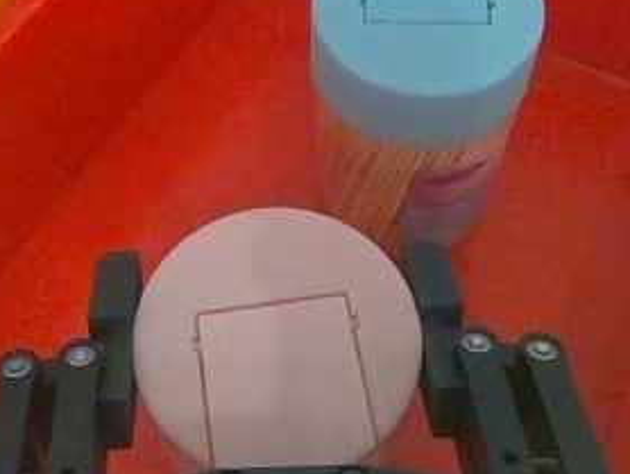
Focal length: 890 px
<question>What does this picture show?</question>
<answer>A black gripper around a pink-lidded round container, with a blue-lidded container of thin sticks behind it on a red surface.</answer>
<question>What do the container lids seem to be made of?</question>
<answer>Plastic</answer>
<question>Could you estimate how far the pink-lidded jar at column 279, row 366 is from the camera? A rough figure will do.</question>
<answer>151 millimeters</answer>
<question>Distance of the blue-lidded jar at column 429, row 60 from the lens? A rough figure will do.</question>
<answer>180 millimeters</answer>
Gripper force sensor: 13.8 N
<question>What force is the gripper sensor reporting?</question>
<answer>13.8 N</answer>
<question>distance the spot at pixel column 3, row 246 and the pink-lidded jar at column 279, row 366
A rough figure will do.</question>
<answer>120 millimeters</answer>
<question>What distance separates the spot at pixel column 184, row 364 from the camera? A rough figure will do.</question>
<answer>151 millimeters</answer>
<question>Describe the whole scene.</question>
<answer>A gripper with two black fingers is positioned around a round container with a pale pink lid. Behind it stands a similar container with a light blue lid and clear sides, holding many thin wooden sticks. Both are on a bright red surface.</answer>
